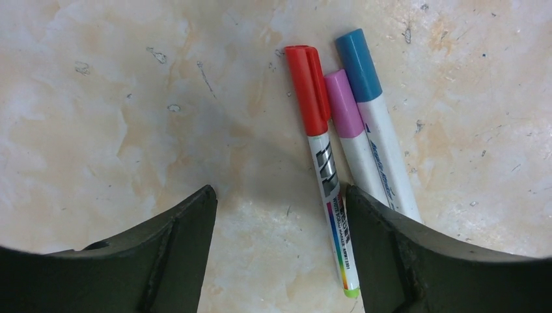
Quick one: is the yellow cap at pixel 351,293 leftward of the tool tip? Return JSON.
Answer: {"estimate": false}
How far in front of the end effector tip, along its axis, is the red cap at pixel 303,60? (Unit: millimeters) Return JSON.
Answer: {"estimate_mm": 29}
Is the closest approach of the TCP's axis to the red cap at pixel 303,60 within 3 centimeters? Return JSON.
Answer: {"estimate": false}
